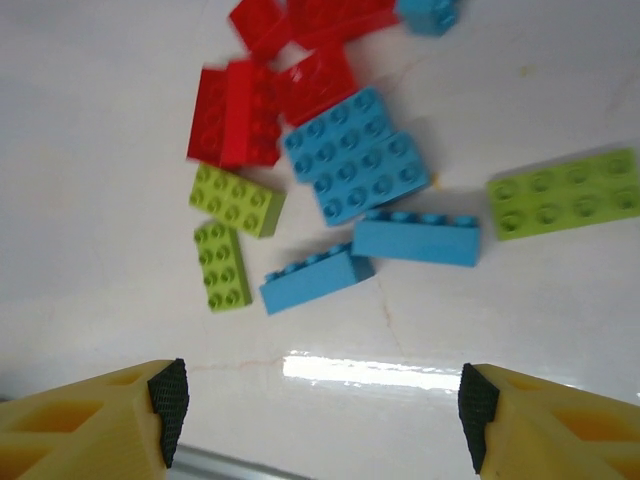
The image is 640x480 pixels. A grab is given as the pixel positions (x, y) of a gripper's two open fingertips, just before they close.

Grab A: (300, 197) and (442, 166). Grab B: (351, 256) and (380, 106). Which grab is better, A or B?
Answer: A

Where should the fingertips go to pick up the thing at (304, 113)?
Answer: [[309, 201], [383, 76]]

